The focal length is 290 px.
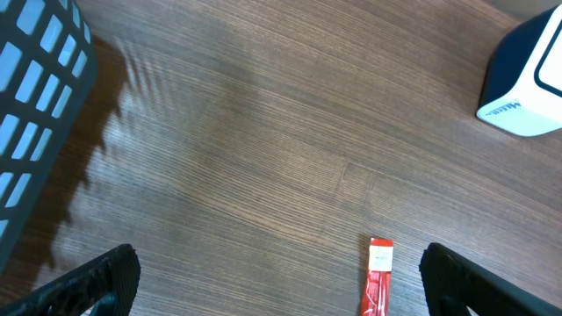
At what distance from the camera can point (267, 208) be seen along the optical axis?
0.296m

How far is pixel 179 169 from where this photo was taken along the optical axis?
285mm

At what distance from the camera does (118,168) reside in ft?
0.902

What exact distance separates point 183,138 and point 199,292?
0.153 metres

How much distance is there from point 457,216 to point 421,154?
0.277ft

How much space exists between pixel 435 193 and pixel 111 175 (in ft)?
1.153

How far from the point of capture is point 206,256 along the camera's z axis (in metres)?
0.279

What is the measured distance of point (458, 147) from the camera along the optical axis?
34.8 cm

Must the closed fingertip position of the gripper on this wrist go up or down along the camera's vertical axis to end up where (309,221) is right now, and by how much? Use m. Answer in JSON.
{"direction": "down", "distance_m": 0.033}

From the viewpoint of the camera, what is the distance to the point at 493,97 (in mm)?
332

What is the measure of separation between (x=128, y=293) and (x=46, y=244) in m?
0.237

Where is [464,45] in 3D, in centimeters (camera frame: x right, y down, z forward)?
(23.9, -14.9, 37.0)

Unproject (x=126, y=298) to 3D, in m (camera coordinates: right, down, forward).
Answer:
(-0.049, 0.044, 0.089)

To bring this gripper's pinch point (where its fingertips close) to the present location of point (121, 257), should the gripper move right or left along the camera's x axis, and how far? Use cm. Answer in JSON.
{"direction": "left", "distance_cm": 4.8}

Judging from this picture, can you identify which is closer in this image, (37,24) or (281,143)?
(37,24)

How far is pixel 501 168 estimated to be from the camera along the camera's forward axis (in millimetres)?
355

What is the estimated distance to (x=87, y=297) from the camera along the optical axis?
0.234 ft

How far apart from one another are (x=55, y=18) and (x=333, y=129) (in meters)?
0.254

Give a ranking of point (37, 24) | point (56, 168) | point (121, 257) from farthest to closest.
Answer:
point (56, 168), point (37, 24), point (121, 257)

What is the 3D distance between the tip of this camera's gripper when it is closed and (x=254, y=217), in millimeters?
201

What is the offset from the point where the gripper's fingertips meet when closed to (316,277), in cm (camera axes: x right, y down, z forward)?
(3.8, 9.0, 20.1)

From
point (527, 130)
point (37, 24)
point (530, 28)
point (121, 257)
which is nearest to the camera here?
point (121, 257)

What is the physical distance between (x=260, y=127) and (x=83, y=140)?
172 millimetres

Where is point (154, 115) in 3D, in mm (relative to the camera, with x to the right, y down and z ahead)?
(-128, -44, 288)

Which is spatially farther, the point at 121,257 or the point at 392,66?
the point at 392,66

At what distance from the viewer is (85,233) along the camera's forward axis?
0.263m

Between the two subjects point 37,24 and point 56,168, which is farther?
point 56,168
